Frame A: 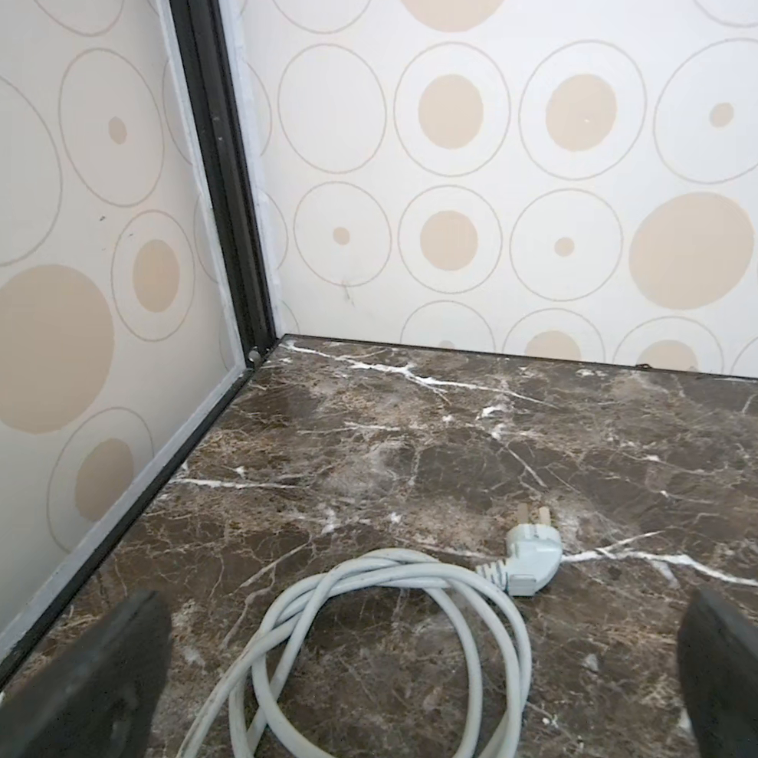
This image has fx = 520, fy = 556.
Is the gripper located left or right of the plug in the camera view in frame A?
Left.
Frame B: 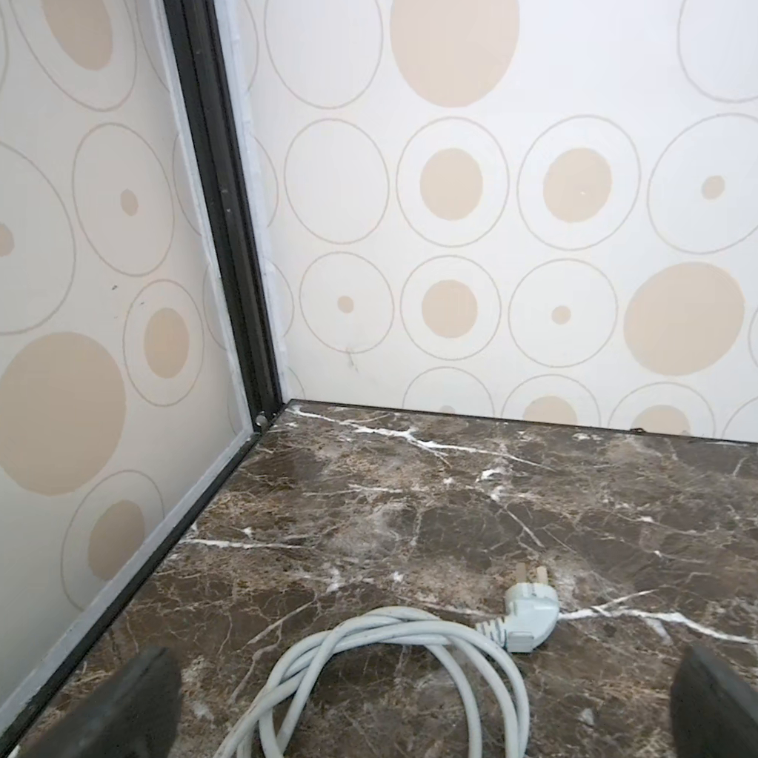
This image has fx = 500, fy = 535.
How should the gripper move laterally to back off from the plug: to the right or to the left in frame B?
Left.
